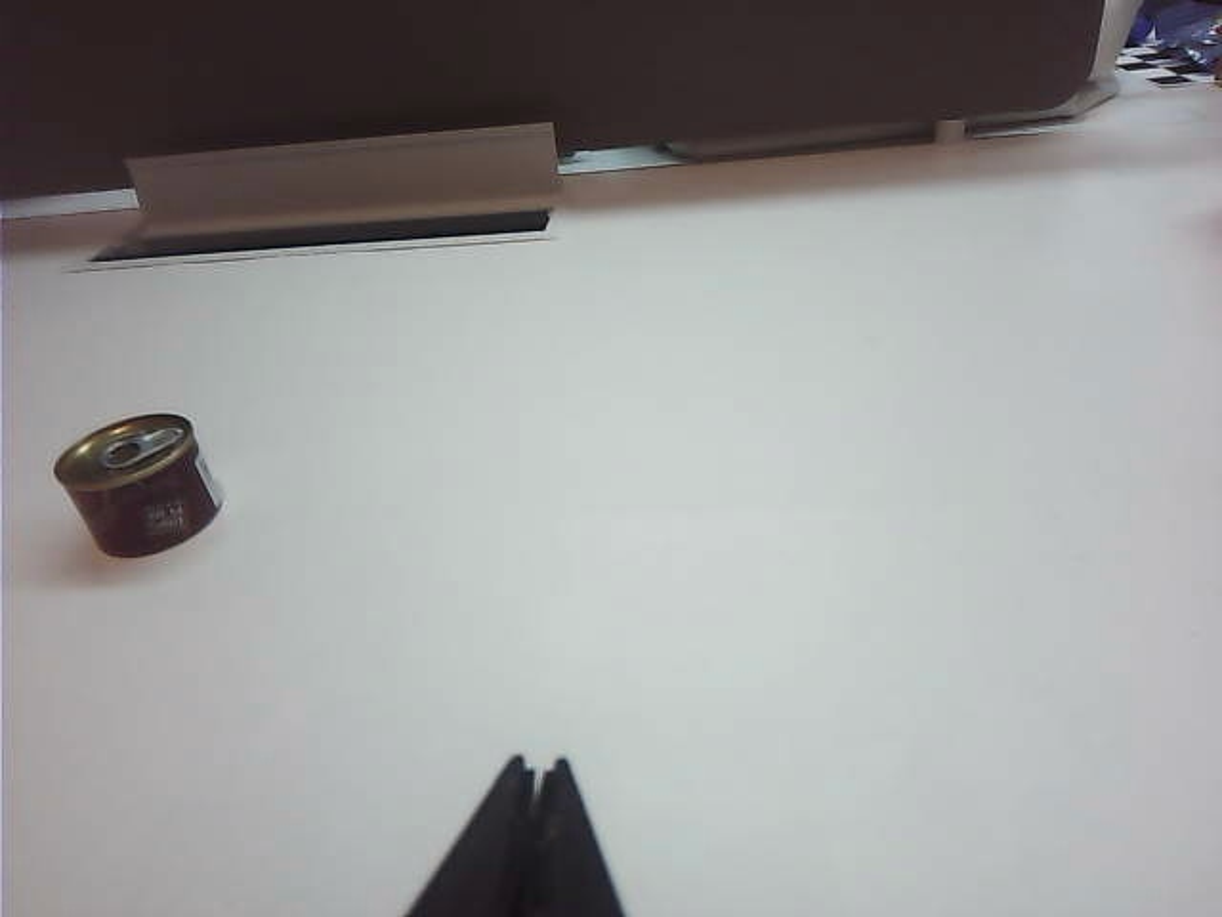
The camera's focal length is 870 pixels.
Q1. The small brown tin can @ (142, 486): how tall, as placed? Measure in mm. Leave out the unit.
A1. 38

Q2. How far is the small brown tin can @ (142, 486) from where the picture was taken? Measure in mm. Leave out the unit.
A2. 347

